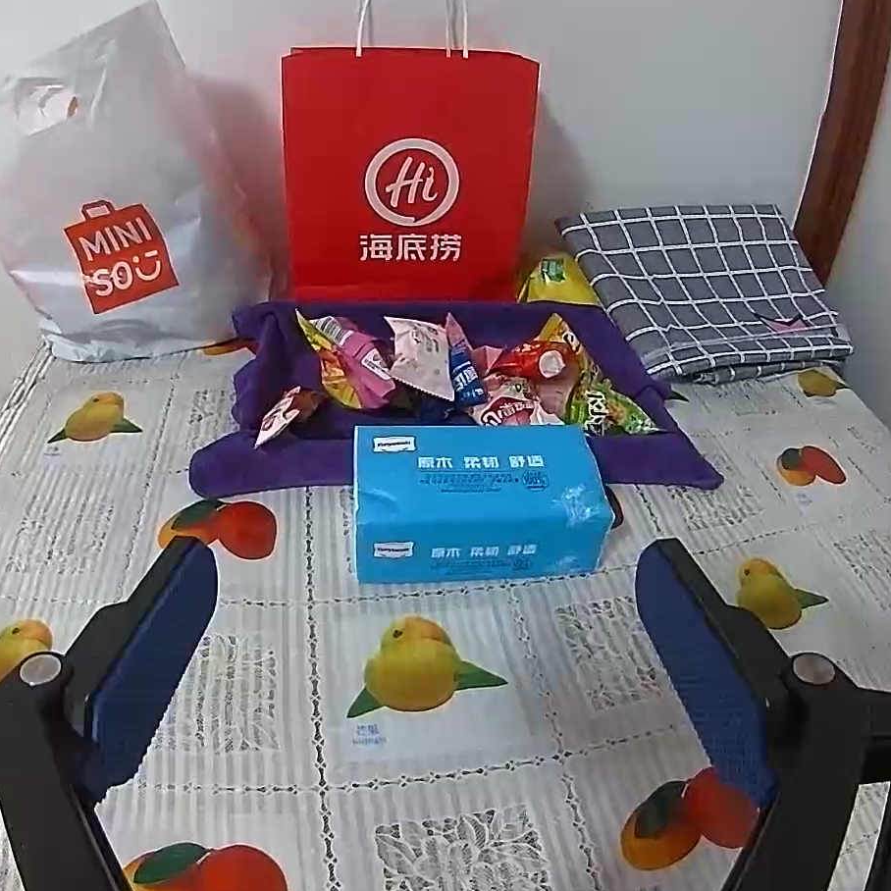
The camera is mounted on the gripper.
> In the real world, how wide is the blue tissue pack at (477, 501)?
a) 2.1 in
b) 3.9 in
b)
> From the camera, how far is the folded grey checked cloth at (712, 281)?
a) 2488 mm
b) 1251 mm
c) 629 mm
c)
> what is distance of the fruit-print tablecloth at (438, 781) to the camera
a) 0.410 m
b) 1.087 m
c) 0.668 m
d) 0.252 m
d)
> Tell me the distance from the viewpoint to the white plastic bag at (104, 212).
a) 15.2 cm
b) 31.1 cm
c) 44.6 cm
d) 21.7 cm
c)
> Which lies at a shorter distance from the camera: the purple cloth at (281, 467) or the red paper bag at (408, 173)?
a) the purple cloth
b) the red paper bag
a)
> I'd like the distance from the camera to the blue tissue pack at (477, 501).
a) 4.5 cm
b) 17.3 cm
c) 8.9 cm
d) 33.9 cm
d)
